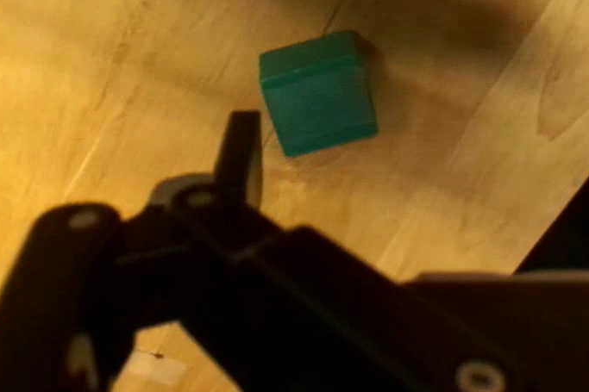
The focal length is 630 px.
the block at pixel x=318, y=95 width estimate: 4.3 cm
